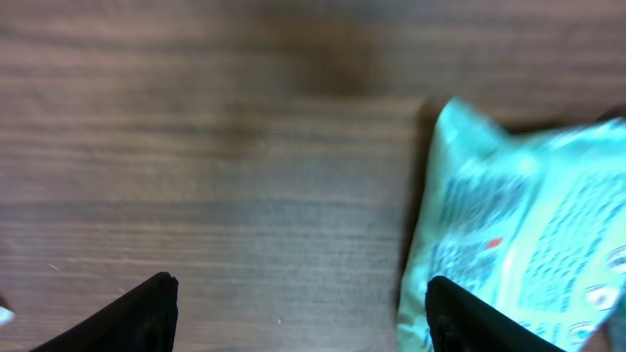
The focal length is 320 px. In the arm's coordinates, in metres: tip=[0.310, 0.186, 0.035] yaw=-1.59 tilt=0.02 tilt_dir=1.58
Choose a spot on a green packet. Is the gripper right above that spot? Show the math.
Green packet: at (520, 235)
Going straight down, the gripper lands at: (312, 211)
Error right in the image: about 0.085 m
Error up in the image: about -0.005 m
Image right, in the arm's axes = (cos(yaw), sin(yaw)) = (cos(-1.59), sin(-1.59)) = (-0.019, -1.000)
Image up, in the arm's axes = (-sin(yaw), cos(yaw)) = (1.000, -0.019)
Move = error right * image right + error up * image up = 0.085 * (-0.019, -1.000) + (-0.005) * (1.000, -0.019) = (-0.007, -0.085) m
Target = tip + move = (0.310, 0.186) + (-0.007, -0.085) = (0.303, 0.101) m
Length of the move = sqrt((-0.007)^2 + (-0.085)^2) = 0.085 m
Lined up (within 0.02 m)? 0.085 >= 0.02, so no
